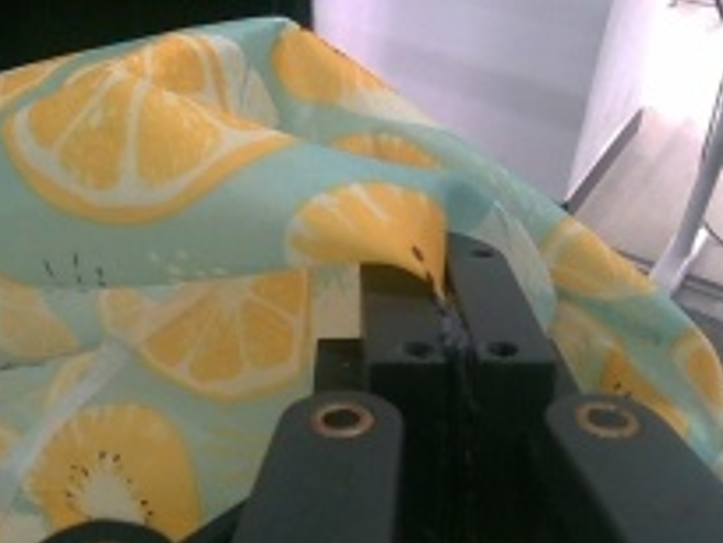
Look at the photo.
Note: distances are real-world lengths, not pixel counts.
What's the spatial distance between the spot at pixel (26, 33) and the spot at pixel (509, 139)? around 106.9 cm
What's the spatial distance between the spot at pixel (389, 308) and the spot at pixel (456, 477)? around 2.1 cm
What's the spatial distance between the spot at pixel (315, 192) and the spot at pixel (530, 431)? around 4.7 cm
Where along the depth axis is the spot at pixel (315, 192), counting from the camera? around 10.9 cm
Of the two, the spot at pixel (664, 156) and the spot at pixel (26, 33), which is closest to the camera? the spot at pixel (26, 33)
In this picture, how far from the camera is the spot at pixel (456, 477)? around 8.4 cm
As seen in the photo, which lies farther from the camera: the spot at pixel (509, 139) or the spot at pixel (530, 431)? the spot at pixel (509, 139)
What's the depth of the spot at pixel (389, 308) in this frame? around 9.3 cm
